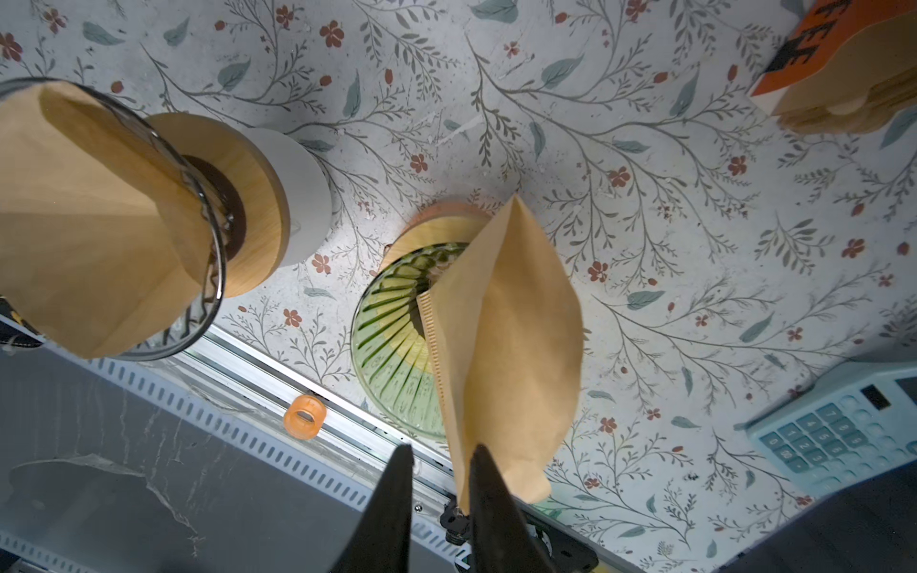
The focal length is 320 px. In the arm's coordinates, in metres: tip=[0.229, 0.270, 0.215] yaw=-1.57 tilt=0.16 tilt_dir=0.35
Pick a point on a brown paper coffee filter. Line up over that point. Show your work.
Brown paper coffee filter: pixel (106, 237)
Where the gripper would land: (452, 263)
Error right in the picture ≈ -0.135 m
Error up in the picture ≈ 0.053 m
Picture right, in the arm's axes = (cos(yaw), sin(yaw)) = (cos(-1.57), sin(-1.57)) = (0.001, -1.000)
Picture up, in the arm's axes = (-sin(yaw), cos(yaw)) = (1.000, 0.001)
Move = error right × picture right + error up × picture up = -0.135 × (0.001, -1.000) + 0.053 × (1.000, 0.001) = (0.053, 0.135) m
Target = tip + move = (0.229, 0.270) + (0.053, 0.135) = (0.282, 0.405) m
Length of the move = √(0.053² + 0.135²) = 0.145 m
Lined up to begin with (within 0.02 m)? 0.145 ≥ 0.02, so no
